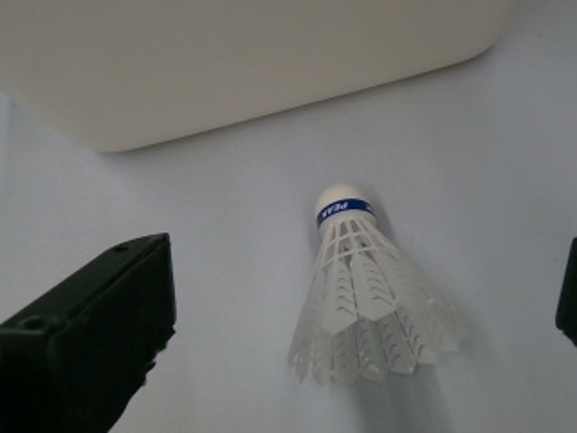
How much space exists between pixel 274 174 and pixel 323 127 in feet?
0.12

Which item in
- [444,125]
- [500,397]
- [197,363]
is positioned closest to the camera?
[500,397]

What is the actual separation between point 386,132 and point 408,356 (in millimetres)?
111

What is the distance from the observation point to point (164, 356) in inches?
6.92

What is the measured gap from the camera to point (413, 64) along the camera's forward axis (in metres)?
0.19

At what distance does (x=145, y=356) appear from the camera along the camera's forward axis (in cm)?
7.8

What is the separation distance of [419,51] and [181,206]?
0.14 meters

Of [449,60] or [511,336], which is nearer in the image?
[511,336]

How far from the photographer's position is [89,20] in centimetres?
13.6

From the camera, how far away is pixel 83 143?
0.670ft

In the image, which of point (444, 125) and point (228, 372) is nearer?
point (228, 372)

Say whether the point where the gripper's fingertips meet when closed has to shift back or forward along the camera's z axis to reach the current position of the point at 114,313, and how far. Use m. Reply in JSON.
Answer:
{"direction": "back", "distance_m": 0.041}

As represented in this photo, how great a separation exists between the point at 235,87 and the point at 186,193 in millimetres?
60

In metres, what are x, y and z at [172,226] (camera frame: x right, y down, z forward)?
(-0.057, 0.005, 0.200)

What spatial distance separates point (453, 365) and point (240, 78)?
0.502 feet

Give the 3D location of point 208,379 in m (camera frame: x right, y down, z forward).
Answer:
(-0.033, 0.069, 0.170)

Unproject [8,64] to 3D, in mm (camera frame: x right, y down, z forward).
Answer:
(-100, -55, 150)

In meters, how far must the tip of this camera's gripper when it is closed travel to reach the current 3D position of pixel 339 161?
0.10

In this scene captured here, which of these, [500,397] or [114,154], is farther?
[114,154]

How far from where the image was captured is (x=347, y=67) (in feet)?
0.60

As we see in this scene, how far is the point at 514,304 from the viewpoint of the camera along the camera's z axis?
0.528 ft

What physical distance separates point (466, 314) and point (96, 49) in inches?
7.04

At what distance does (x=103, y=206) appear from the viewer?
210 millimetres

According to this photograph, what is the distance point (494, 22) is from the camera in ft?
0.56

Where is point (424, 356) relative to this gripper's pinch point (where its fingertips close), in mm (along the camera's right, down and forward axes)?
(37, 51, 46)

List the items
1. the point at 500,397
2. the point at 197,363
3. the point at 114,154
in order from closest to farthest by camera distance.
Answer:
the point at 500,397
the point at 197,363
the point at 114,154

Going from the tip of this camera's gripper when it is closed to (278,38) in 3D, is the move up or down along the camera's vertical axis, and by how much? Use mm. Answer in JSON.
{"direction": "up", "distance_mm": 78}
